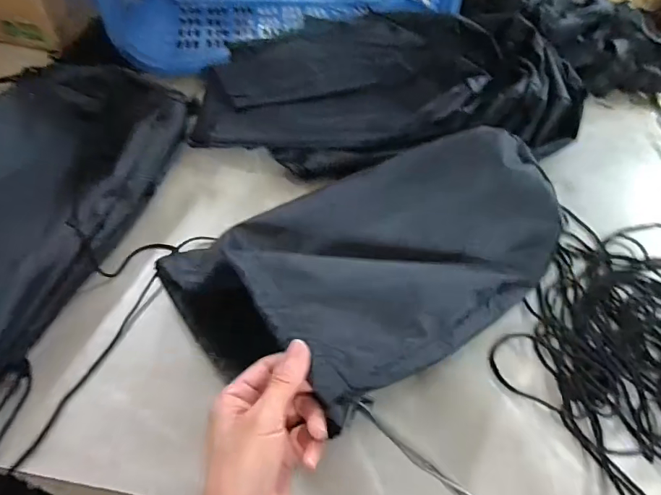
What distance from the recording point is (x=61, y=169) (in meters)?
0.533

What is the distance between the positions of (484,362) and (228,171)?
39.1 centimetres

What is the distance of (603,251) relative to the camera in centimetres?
52.4

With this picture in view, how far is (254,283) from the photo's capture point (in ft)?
1.117

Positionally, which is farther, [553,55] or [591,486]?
[553,55]

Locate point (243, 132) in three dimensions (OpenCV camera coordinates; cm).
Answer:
(-12.5, -16.6, 59.9)

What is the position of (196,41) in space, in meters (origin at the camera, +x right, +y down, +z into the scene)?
(-0.251, -0.387, 0.772)

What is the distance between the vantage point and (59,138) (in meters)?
0.546

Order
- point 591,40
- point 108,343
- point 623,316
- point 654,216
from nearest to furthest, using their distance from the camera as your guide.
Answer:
point 108,343 < point 623,316 < point 654,216 < point 591,40

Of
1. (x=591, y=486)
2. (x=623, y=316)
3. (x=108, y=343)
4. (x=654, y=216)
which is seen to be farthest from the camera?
(x=654, y=216)

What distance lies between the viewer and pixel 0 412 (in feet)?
1.220

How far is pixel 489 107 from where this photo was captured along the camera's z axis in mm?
566

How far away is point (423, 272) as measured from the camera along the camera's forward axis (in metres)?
0.427

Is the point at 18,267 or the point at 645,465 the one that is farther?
the point at 18,267

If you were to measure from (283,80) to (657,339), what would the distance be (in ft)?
1.902

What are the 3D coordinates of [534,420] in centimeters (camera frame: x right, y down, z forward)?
(18.9, 15.8, 40.2)

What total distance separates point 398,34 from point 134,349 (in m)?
0.632

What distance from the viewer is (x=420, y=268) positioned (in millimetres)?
436

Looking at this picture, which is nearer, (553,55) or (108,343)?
(108,343)

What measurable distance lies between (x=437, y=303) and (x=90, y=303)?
0.345m

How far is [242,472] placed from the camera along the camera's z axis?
9.98 inches

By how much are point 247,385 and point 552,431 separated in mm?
284

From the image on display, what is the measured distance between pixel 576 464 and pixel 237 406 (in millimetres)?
299
